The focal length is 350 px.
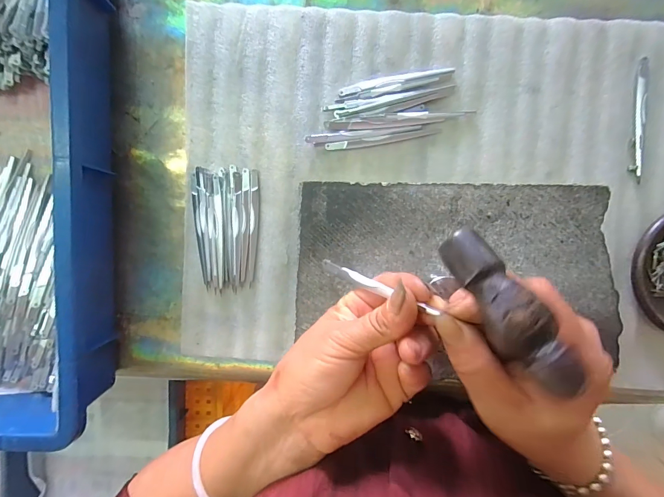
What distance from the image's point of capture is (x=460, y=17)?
30.7 centimetres

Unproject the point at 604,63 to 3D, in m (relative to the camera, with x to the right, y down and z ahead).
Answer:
(0.241, -0.164, 0.306)

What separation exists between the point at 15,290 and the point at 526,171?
0.463 m

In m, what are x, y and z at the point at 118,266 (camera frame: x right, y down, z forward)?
(-0.203, 0.017, 0.329)

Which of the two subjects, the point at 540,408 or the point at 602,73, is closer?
the point at 540,408

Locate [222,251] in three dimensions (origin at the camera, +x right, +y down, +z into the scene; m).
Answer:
(-0.101, 0.003, 0.319)

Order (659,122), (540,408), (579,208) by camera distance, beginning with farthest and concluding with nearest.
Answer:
(659,122) → (579,208) → (540,408)

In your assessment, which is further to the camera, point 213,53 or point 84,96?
point 213,53

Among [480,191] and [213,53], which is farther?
[213,53]

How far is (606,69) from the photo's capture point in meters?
0.307

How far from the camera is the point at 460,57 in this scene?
0.309 meters

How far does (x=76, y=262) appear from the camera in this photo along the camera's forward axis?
10.29 inches

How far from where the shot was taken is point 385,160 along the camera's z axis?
12.31 inches

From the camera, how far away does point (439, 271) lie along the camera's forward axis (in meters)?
0.262

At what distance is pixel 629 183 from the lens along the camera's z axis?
30.8cm

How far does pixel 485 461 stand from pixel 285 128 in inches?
11.84

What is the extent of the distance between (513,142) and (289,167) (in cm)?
20.3

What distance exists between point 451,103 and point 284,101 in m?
0.150

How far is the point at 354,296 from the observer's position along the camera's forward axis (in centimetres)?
23.3

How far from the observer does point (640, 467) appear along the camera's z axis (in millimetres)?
840

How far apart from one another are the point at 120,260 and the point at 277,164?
0.578ft

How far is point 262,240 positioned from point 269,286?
0.043m

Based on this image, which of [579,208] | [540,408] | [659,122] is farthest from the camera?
[659,122]
